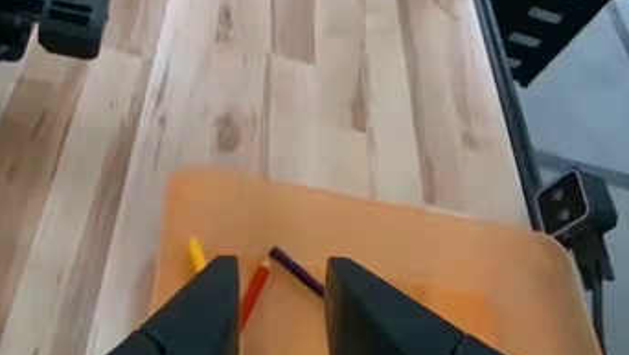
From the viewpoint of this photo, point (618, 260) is 186 cm away.
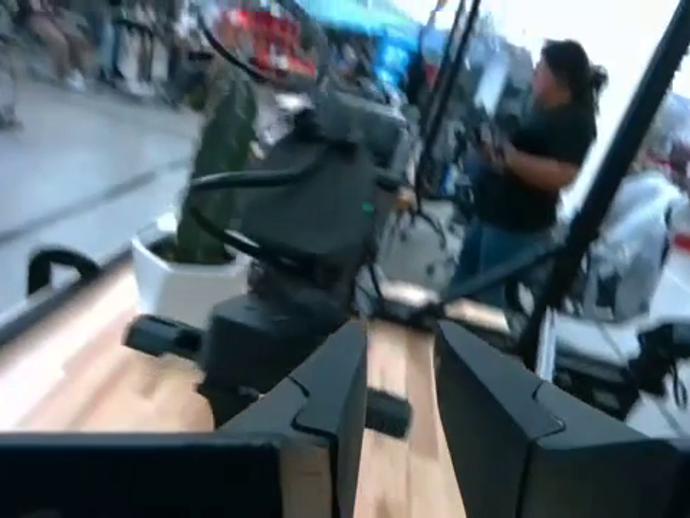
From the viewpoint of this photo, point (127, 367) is 59 cm away.
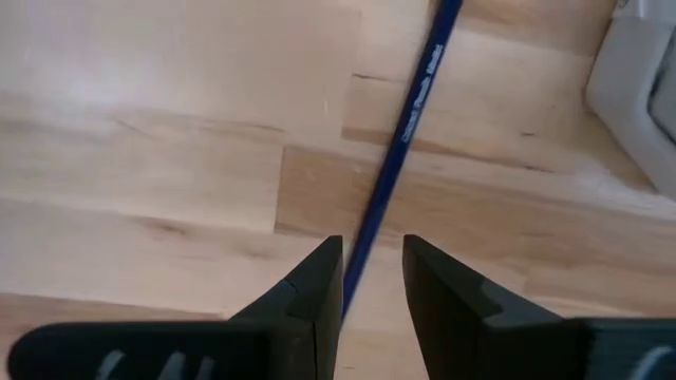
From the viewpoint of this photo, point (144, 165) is 14 cm away.
